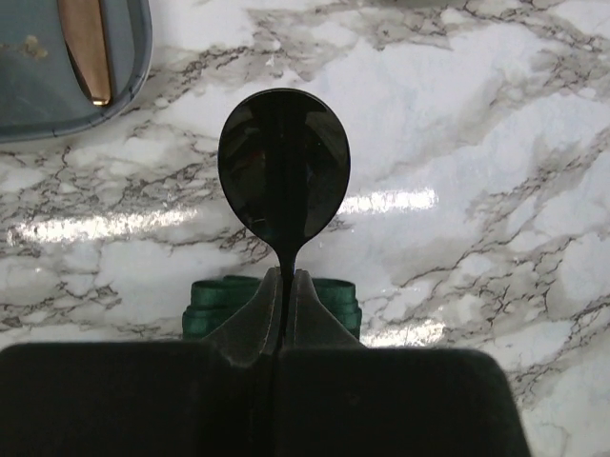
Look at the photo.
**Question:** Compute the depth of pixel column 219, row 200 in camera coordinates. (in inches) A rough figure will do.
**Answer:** Roughly 7 inches

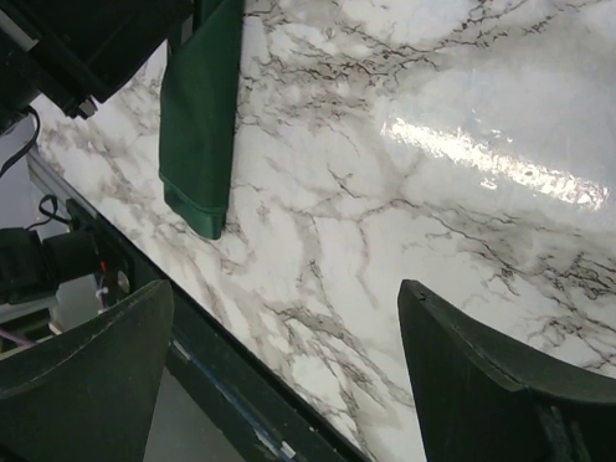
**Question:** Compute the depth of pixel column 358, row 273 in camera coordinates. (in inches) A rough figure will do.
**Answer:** Roughly 12 inches

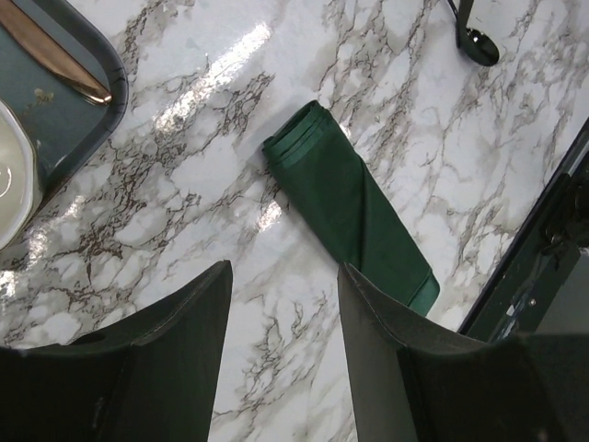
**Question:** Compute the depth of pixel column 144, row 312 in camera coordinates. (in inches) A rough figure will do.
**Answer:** Roughly 4 inches

